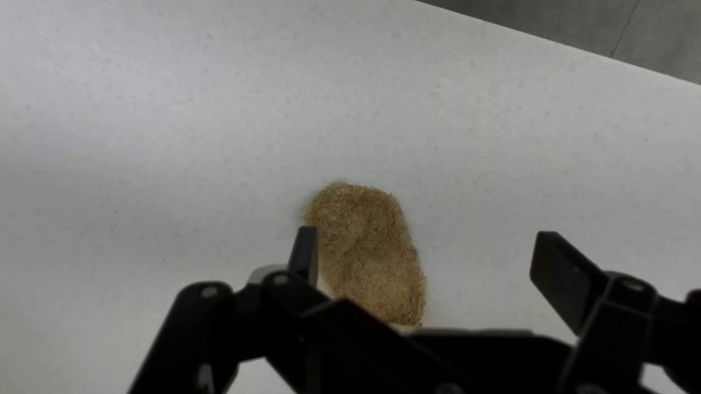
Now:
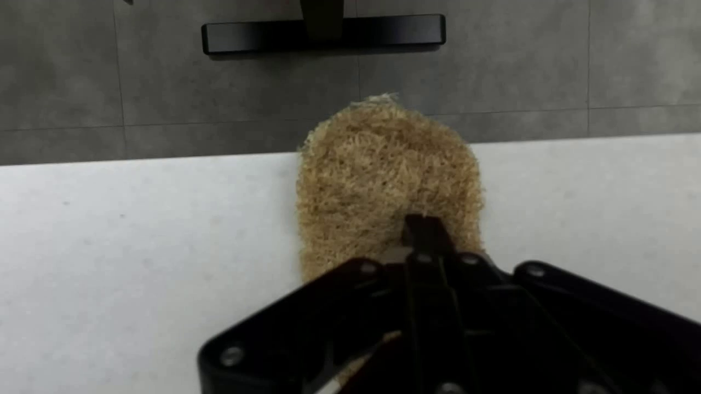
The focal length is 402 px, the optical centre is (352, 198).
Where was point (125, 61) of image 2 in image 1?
out of view
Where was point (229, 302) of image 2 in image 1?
[164, 31]
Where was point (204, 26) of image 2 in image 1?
out of view
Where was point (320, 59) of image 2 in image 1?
out of view
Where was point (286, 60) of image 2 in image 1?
out of view
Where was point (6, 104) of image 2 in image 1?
out of view
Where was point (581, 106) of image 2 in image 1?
[603, 54]
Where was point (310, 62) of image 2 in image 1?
out of view
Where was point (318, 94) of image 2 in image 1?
out of view
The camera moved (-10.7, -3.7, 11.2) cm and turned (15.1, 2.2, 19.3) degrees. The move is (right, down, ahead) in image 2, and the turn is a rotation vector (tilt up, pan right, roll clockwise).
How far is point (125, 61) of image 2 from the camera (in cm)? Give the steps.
Match in image 1: out of view, so can't triangulate
Depth by eye ≈ 104.0 cm
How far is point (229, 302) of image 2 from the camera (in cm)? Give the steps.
Match in image 1: (164, 31)
Lens distortion: small
Corrected for the turn = (164, 31) rotated by (-15.1, -2.2, -19.3) degrees = (129, 211)
Disparity in x = 129 − 229 = -100 px
Pixels from centre = 129 − 352 = -223 px
Depth = (focal length × move right − pixels from centre × move ahead) ÷ disparity = (402 × (-10.7) − (-223) × 11.2) ÷ (-100) = (-4301.4 − (-2497.6)) ÷ (-100) = -1803.8 ÷ (-100) = 18.0 cm
